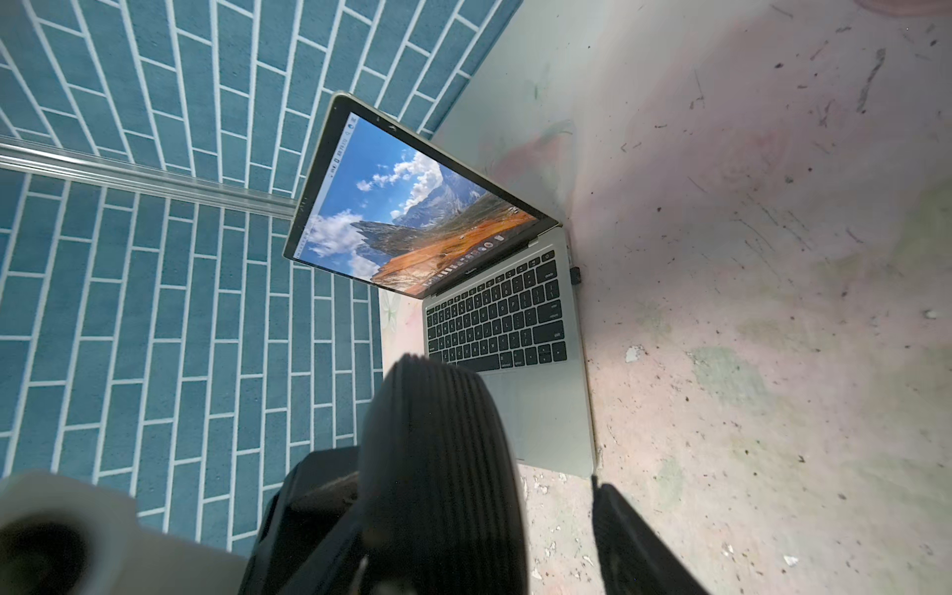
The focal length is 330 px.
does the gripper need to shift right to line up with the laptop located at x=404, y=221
no
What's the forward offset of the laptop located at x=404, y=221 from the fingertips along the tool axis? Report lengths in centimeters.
27.2
